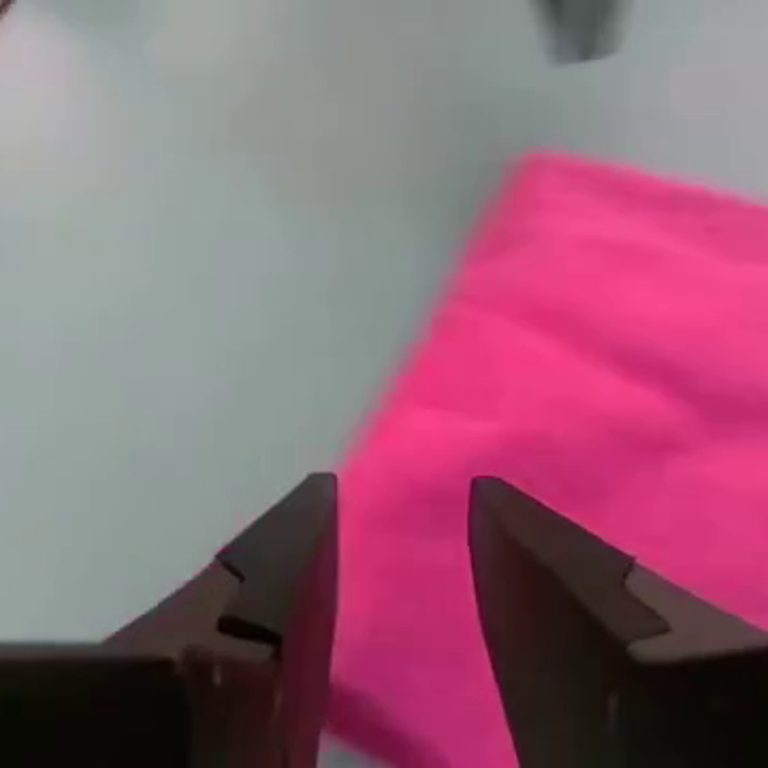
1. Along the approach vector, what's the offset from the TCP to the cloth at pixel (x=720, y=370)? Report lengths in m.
0.111 m
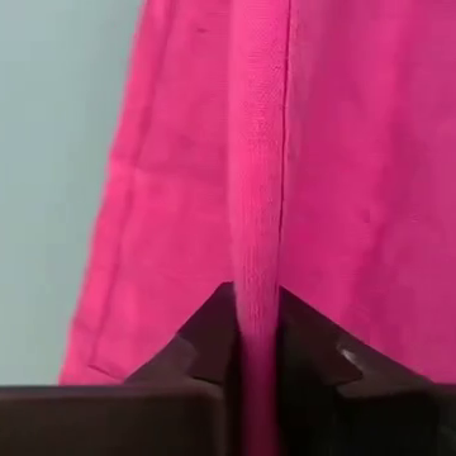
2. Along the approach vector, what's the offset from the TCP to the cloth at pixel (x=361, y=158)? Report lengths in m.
0.070 m
